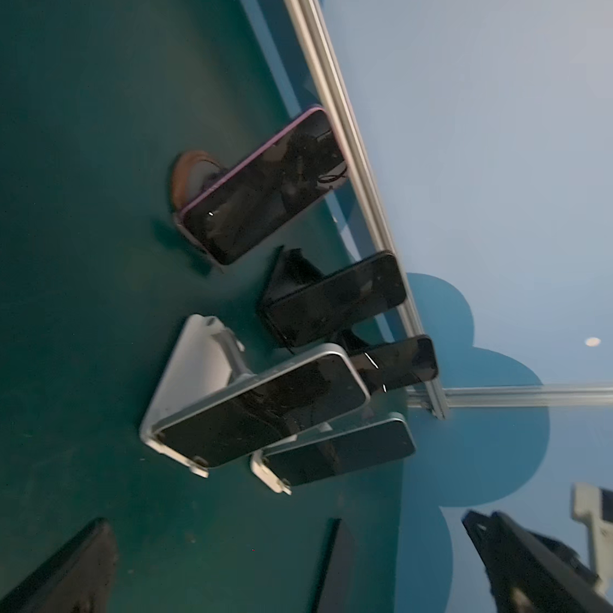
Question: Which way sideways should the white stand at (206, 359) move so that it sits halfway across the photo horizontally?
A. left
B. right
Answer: B

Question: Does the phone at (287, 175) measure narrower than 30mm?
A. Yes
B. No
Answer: B

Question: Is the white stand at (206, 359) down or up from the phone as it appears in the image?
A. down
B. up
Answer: A

